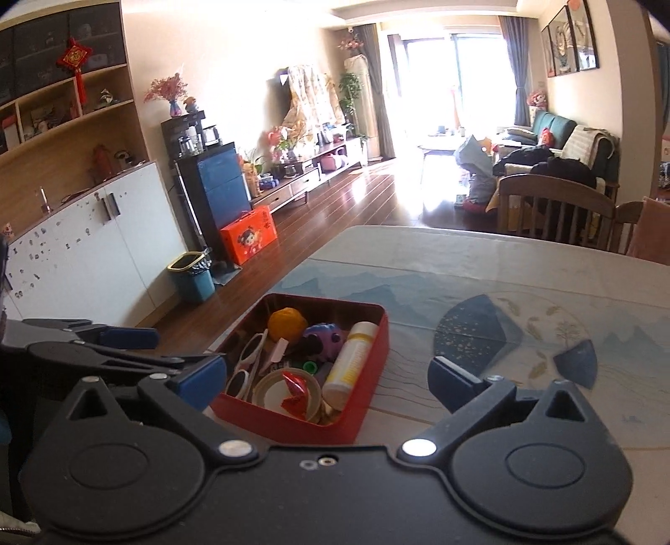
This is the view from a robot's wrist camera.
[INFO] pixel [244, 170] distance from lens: 252 centimeters.
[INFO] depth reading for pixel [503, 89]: 334 centimeters.
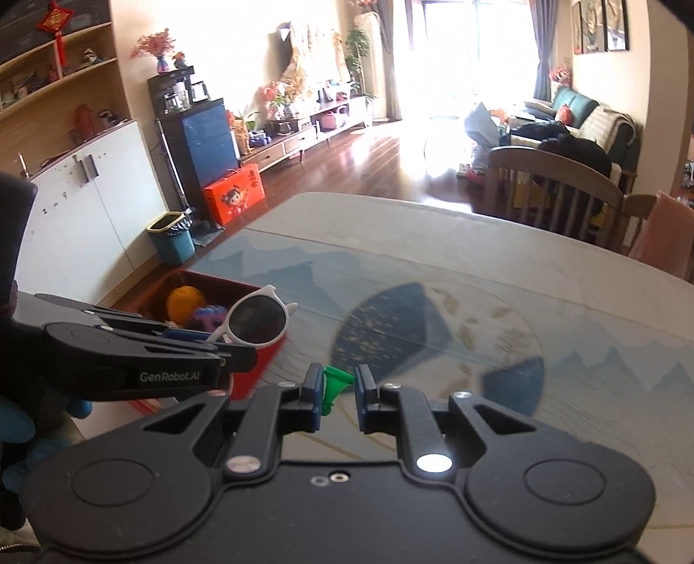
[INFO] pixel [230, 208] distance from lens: 224 centimeters.
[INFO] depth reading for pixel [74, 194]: 128 centimeters.
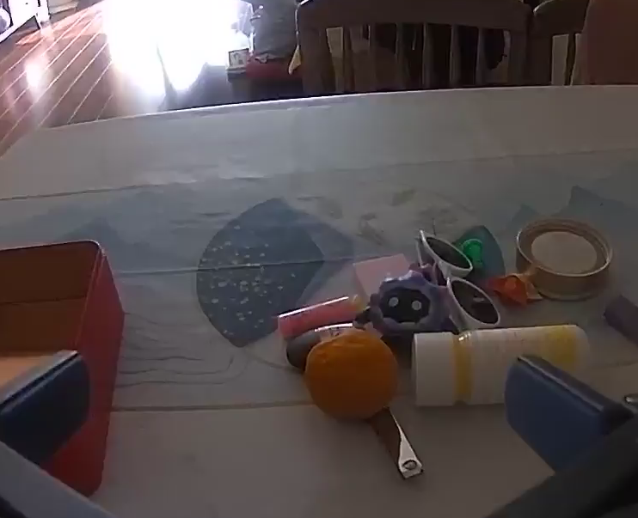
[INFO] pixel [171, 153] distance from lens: 68 centimeters.
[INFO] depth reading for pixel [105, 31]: 399 centimeters.
